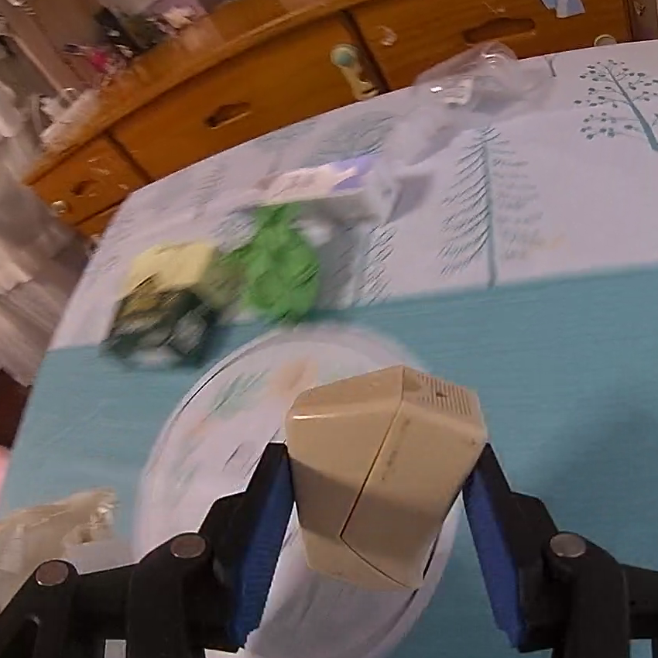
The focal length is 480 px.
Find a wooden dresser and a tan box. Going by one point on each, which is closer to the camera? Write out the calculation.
Wooden dresser: at (351, 26), depth: about 51.5 cm
Tan box: at (385, 446), depth: about 10.5 cm
Comparison: 10.5 < 51.5
Closer: tan box
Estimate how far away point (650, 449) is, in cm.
17.3
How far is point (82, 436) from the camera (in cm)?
33.6
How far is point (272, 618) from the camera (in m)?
0.198
